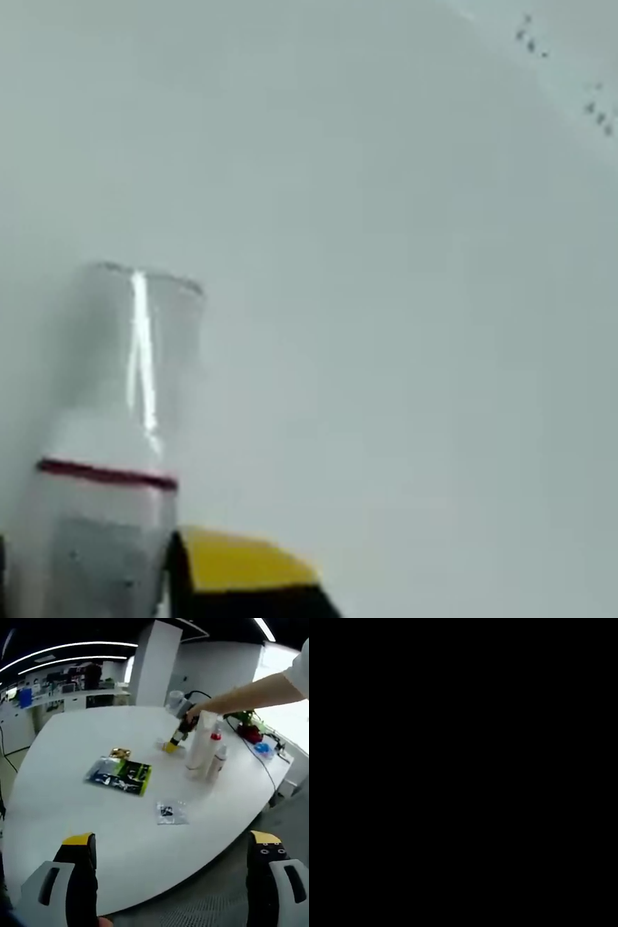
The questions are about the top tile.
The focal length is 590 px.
Going straight from the point at (88, 237) to the white table at (377, 338) covers 7.8 cm.
Checking the point at (380, 99) against the point at (223, 336), the one with less depth is the point at (223, 336).
The distance from the camera to the point at (20, 453) is 11.6 cm.
